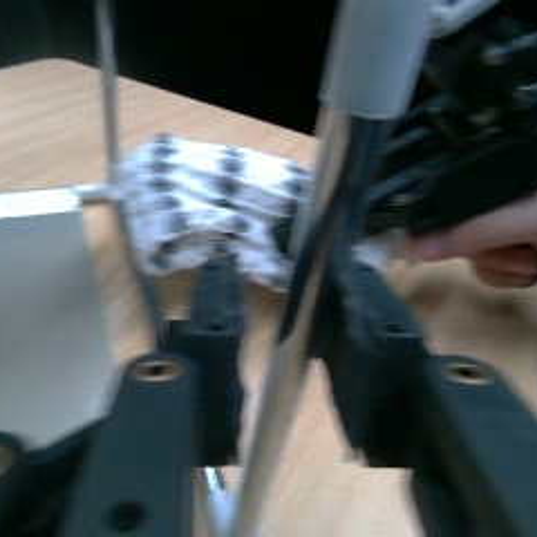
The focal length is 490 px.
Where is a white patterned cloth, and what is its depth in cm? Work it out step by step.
Position in the image: (209, 195)
Opposite edges: (125, 198), (277, 224)
Span in the image = sqrt((277 - 125)^2 + (224 - 198)^2) = 154 px
Real span ≈ 7.6 cm
Distance = focal length * real span / span in the image = 490 * 7.6 / 154 = 24.2 cm
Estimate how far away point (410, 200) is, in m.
0.211
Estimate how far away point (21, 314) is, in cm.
25.8
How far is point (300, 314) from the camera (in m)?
0.092
